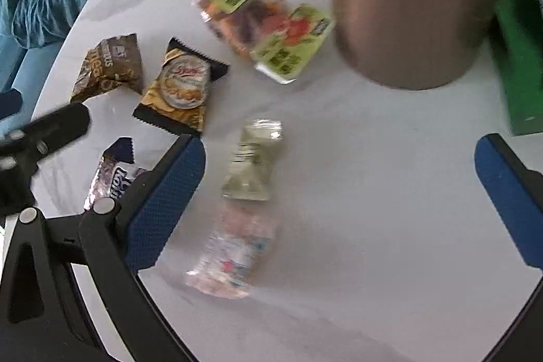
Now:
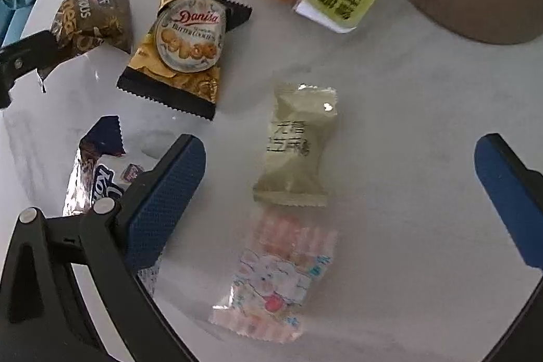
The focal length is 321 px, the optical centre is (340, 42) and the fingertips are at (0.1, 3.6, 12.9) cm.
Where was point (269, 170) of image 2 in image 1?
[232, 174]
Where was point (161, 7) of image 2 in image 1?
[165, 63]
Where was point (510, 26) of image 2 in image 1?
[418, 77]
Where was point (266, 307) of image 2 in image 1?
[223, 270]
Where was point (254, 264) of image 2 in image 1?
[218, 239]
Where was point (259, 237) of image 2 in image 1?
[223, 222]
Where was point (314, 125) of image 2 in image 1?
[264, 146]
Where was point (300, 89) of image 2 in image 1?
[258, 123]
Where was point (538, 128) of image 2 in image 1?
[447, 154]
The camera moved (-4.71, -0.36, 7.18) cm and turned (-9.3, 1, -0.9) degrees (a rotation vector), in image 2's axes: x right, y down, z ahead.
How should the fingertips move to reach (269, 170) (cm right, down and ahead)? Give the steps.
Same point in image 1: (232, 174)
Lens distortion: too large to triangulate
Depth by eye ≈ 14.6 cm
Right of the camera ≈ -3.5 cm
Down from the camera ≈ 6.3 cm
Offset = (right, down, depth) − fingertips = (-3.5, 6.3, 14.6) − (0.1, 3.6, 12.9) = (-3.6, 2.7, 1.7) cm
Between the fingers? no
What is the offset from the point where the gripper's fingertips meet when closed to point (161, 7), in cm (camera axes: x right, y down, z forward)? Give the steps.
Same point in image 1: (165, 63)
Lens distortion: too large to triangulate
Depth by eye ≈ 17.7 cm
Right of the camera ≈ -11.1 cm
Down from the camera ≈ -2.1 cm
Offset = (right, down, depth) − fingertips = (-11.1, -2.1, 17.7) − (0.1, 3.6, 12.9) = (-11.2, -5.7, 4.8) cm
Between the fingers? no
